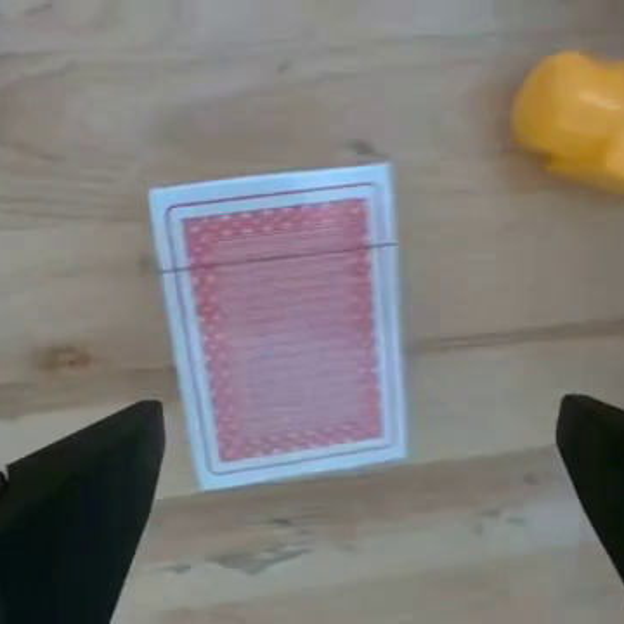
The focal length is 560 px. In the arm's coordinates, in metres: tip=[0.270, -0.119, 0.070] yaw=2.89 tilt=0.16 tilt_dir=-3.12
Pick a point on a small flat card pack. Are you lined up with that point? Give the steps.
Small flat card pack: at (283, 321)
Spot straight below the gripper: (301, 304)
Gap right in the image ≈ -0.006 m
Gap up in the image ≈ -0.006 m
Image right, in the arm's axes = (cos(yaw), sin(yaw)) = (cos(2.89), sin(2.89)) = (-0.969, 0.249)
Image up, in the arm's axes = (-sin(yaw), cos(yaw)) = (-0.249, -0.969)
Move = gap right × image right + gap up × image up = -0.006 × (-0.969, 0.249) + (-0.006) × (-0.249, -0.969) = (0.007, 0.004) m
Goal = tip + move = (0.270, -0.119) + (0.007, 0.004) = (0.277, -0.115) m
Distance to move = √(0.007² + 0.004²) = 0.008 m
Lined up (within 0.02 m)? 0.008 < 0.02, so yes
